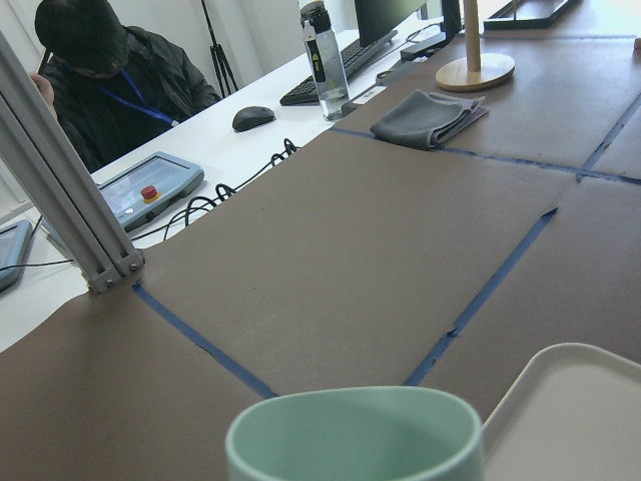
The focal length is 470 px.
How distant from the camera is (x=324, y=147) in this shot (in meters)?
0.747

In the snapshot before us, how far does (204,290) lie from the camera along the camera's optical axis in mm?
503

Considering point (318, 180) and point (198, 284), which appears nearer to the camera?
point (198, 284)

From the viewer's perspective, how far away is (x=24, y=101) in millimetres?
443

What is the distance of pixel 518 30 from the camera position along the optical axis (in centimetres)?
103.2

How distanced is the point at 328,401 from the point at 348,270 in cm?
30.6

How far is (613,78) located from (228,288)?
676 millimetres

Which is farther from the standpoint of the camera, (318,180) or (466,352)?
(318,180)

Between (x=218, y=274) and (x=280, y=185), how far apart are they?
7.64 inches

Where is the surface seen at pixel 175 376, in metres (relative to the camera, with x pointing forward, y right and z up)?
(0.408, -0.127, -0.116)

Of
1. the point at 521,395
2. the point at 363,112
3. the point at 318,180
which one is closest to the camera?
the point at 521,395

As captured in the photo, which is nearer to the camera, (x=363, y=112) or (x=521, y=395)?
(x=521, y=395)

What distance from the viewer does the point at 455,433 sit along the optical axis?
0.190 meters

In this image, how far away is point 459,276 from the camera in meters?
0.436

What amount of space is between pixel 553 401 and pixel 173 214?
0.724m

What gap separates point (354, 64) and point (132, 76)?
639 millimetres

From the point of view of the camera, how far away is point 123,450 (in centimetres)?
35.6

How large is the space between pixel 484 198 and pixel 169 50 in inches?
48.24

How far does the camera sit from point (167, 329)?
0.463 m

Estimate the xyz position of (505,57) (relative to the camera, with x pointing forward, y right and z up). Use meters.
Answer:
(0.867, 0.343, 0.346)

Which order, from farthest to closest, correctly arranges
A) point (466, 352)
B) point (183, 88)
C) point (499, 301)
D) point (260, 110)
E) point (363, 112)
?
1. point (183, 88)
2. point (260, 110)
3. point (363, 112)
4. point (499, 301)
5. point (466, 352)

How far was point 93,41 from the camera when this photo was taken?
1.192 metres

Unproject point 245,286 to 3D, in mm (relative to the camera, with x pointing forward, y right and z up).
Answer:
(492, -79, -45)
